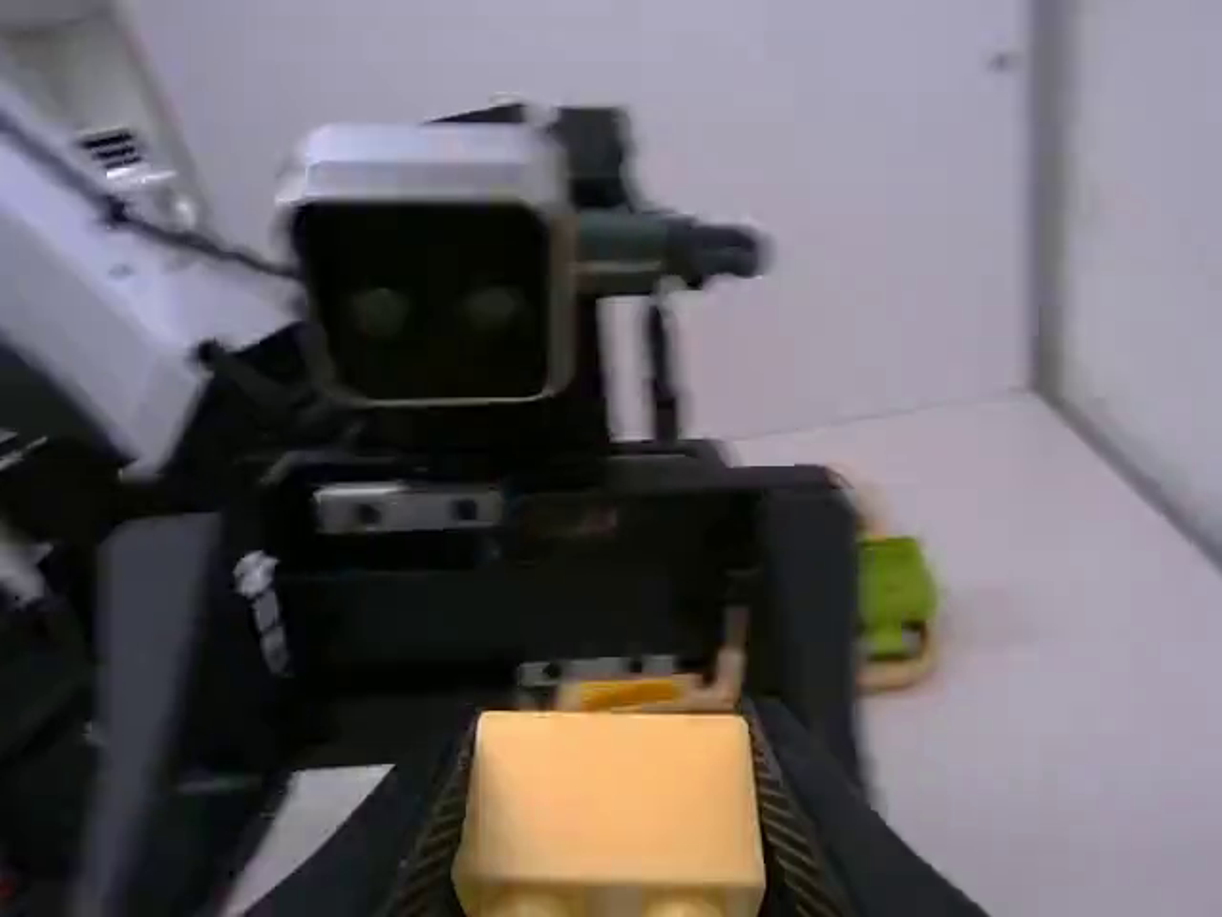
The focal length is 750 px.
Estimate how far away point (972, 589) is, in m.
0.516
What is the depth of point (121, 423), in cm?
24.2
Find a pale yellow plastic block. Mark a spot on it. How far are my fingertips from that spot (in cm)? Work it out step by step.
Where the fingertips would meet: pixel (618, 741), depth ~ 9.5 cm
Pale yellow plastic block: pixel (600, 812), depth ~ 8.0 cm
Ahead = object depth - fingertip depth = 8.0 - 9.5 = -1.5 cm
Right of the fingertips ~ -0.2 cm
Down from the fingertips ~ 0.2 cm
Total distance = sqrt(ahead**2 + right**2 + down**2) = sqrt((-1.5)**2 + (-0.2)**2 + 0.2**2) = 1.5 cm
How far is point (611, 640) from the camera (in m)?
0.163
